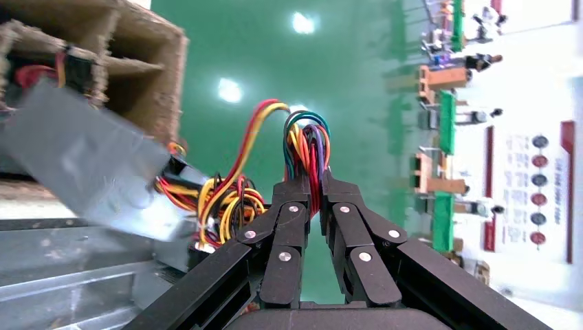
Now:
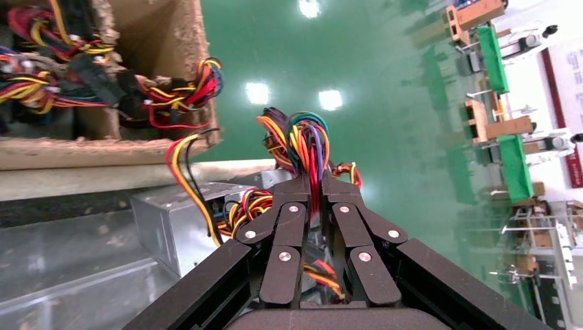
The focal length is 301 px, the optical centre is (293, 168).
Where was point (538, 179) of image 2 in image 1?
[459, 236]
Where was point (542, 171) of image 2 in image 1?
[463, 231]
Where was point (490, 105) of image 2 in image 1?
[437, 161]
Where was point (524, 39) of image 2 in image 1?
[476, 113]
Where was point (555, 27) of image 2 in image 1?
[501, 111]
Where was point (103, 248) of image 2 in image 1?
[41, 259]
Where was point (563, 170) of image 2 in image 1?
[481, 233]
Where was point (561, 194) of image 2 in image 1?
[474, 253]
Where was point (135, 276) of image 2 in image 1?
[63, 287]
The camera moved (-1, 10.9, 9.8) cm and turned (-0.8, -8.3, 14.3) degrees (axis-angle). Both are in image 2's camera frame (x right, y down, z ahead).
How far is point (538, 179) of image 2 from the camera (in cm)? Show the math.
Same point in image 1: (459, 236)
Lens distortion: small
With the camera's turn undone = (459, 236) rotated by (0.8, 8.3, -14.3) degrees = (533, 185)
Disparity in y = 185 − 179 = 6 px, too small to triangulate
Depth by eye ≈ 518.5 cm
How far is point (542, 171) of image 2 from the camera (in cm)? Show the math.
Same point in image 1: (463, 231)
Lens distortion: small
With the camera's turn undone = (463, 231) rotated by (0.8, 8.3, -14.3) degrees = (537, 179)
Disparity in y = 179 − 171 = 8 px, too small to triangulate
Depth by eye ≈ 514.0 cm
